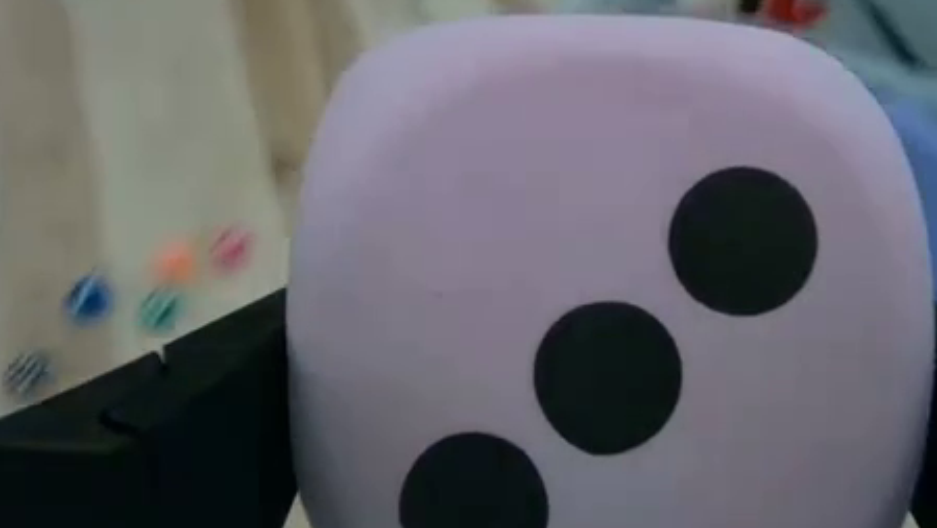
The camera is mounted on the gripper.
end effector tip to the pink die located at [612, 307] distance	3 centimetres
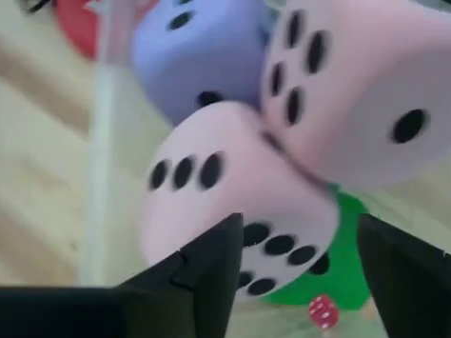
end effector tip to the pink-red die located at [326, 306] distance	15 centimetres
